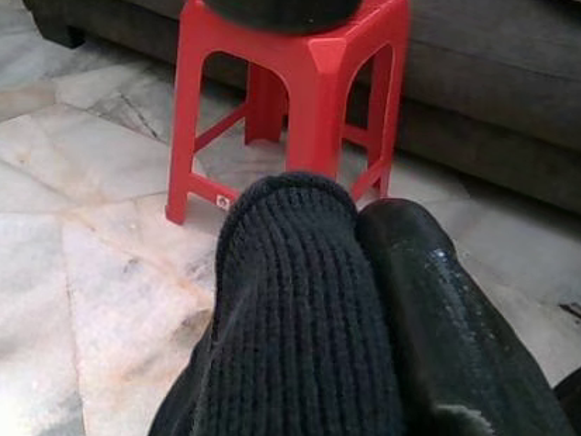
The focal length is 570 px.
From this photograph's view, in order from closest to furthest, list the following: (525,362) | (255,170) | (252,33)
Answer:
1. (525,362)
2. (252,33)
3. (255,170)

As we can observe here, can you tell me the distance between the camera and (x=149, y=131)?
4.206 ft

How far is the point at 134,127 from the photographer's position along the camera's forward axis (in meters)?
1.291

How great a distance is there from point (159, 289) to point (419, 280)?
93.6 centimetres

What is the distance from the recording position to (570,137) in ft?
3.173

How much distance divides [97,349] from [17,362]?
12.1cm

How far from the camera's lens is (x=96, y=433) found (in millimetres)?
777

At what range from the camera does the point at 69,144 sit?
122.7 cm

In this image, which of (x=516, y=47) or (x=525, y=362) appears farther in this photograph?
(x=516, y=47)

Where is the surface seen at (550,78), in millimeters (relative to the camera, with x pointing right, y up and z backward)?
(404, 218, -919)

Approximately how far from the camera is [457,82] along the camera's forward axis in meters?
0.990

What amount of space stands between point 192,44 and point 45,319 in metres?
0.498

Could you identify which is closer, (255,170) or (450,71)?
(450,71)

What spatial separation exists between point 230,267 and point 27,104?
55.77 inches

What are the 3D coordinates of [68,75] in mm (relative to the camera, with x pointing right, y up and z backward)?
(-566, 363, -1426)

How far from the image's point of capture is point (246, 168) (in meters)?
1.210

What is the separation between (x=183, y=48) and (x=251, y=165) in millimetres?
404

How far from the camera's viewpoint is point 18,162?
117.1cm

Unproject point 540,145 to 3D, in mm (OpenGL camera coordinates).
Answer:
(430, 124, -1011)

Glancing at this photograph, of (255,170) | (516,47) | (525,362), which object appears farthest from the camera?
(255,170)

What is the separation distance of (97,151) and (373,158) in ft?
1.935

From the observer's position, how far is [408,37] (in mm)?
985

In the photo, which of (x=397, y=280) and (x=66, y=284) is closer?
(x=397, y=280)
